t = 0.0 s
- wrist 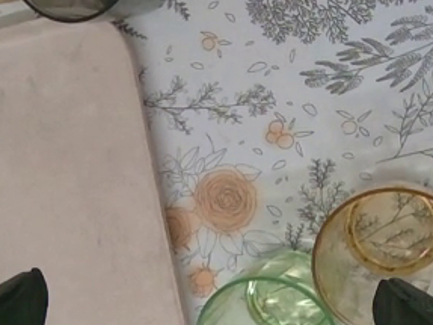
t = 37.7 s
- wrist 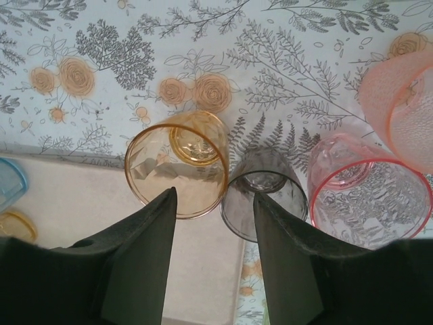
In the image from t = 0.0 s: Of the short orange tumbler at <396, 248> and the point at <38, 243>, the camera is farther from the point at <38, 243>.
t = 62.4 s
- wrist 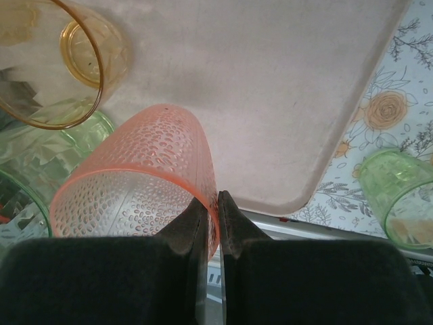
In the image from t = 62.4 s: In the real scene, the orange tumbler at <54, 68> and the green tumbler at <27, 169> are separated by 140 mm, point to point.
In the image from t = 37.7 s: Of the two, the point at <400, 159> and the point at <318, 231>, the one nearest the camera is the point at <318, 231>.
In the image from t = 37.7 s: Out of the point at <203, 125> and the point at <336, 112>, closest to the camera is the point at <203, 125>.
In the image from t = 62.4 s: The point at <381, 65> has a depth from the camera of 240 mm.
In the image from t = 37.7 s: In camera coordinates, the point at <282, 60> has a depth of 245 mm.
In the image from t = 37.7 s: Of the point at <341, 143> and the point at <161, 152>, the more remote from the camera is the point at <161, 152>.
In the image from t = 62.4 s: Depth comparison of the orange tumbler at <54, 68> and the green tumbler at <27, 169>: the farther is the orange tumbler.
